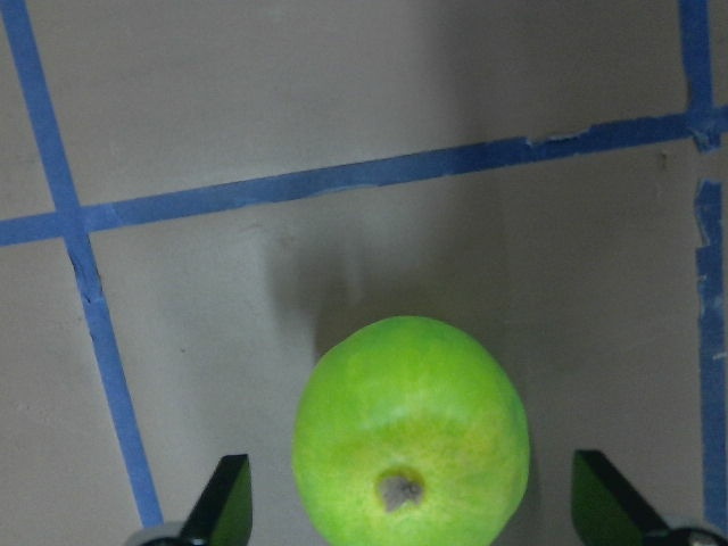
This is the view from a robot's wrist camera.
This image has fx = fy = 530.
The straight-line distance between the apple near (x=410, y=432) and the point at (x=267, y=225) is 9.4 centimetres.
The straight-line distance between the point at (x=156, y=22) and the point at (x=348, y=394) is 14.4 centimetres.
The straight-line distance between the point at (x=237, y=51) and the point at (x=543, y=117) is 11.0 centimetres.
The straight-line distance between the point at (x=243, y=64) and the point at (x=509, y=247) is 11.6 centimetres.
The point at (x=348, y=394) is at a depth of 15.9 centimetres.
